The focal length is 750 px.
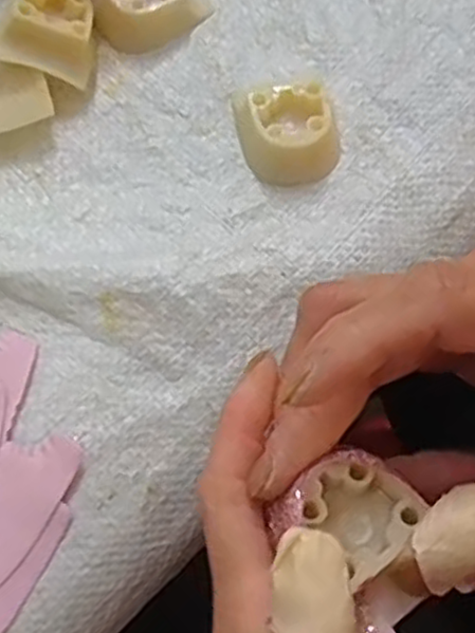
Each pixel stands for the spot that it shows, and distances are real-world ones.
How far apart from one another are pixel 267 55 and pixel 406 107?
0.062 meters

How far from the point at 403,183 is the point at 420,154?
15 mm

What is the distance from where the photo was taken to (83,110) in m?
0.307

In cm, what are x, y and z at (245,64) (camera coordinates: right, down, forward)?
(0.3, -10.5, 31.4)

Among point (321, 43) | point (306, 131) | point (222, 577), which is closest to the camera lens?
point (222, 577)

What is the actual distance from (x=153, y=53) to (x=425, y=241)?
0.137m

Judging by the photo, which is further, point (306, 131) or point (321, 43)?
point (321, 43)

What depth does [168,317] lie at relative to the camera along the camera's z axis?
0.276 meters

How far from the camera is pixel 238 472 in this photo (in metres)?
0.203

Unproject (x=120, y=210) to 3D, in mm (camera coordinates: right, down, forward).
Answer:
(-46, -41, 292)

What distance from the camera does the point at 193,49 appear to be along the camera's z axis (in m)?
0.316

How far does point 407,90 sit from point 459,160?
37 millimetres

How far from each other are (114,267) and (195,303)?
0.108 ft

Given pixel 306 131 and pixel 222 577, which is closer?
pixel 222 577

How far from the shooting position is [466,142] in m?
0.303

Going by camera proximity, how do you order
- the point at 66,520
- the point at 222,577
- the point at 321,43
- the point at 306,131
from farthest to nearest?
the point at 321,43, the point at 306,131, the point at 66,520, the point at 222,577

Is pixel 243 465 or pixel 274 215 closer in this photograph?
pixel 243 465

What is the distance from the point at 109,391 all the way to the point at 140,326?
0.087ft

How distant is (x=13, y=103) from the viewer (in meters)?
0.290

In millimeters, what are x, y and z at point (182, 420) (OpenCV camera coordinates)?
(-20, 37, 271)

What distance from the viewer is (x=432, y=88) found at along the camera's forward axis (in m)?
0.310

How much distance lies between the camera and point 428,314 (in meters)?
0.164

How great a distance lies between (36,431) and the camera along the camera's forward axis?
0.874ft
